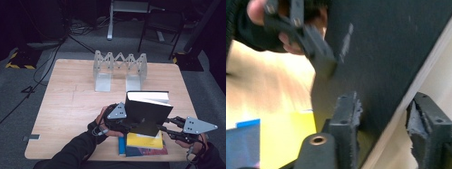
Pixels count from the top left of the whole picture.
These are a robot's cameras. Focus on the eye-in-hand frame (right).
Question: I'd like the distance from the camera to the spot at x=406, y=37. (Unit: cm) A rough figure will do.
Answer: 8 centimetres

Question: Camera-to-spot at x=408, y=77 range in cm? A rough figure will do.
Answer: 7 centimetres

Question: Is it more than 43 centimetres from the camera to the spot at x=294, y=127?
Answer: No

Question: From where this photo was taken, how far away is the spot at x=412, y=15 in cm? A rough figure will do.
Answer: 8 centimetres

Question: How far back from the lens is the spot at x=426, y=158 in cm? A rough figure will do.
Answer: 7 centimetres

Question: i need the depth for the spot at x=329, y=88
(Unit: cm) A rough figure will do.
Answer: 18 centimetres

